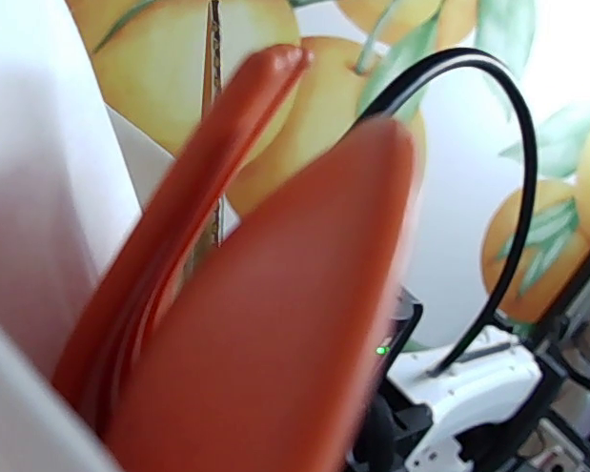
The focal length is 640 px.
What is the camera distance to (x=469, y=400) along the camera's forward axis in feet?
1.25

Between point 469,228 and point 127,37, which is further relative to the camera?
point 469,228

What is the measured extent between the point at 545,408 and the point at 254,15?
1.643 ft

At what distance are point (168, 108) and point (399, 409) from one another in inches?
18.71

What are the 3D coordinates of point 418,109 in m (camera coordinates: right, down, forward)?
(0.147, -0.145, 0.732)

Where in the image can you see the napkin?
(19, 256)

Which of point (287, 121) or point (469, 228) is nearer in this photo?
point (287, 121)

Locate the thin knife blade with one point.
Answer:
(213, 101)

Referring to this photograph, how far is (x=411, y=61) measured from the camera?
0.72 metres

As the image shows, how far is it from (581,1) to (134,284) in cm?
82.7

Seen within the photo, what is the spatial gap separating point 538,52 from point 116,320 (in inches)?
30.63

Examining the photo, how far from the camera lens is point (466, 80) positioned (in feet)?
2.40

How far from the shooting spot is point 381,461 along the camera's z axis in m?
0.29

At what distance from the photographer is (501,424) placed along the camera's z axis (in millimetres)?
485

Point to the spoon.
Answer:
(274, 341)

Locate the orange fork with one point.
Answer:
[202, 215]

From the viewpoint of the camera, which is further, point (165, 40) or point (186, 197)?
point (165, 40)

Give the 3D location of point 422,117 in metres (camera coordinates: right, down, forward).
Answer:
(0.152, -0.135, 0.734)

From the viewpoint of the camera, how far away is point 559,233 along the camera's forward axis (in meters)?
0.78

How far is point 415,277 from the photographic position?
30.36 inches

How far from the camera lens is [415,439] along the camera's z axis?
319 mm
